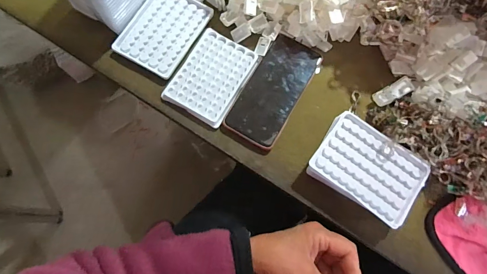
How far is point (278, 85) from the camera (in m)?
0.43
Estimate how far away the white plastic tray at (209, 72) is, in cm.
44.4
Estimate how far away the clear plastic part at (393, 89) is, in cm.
44.3
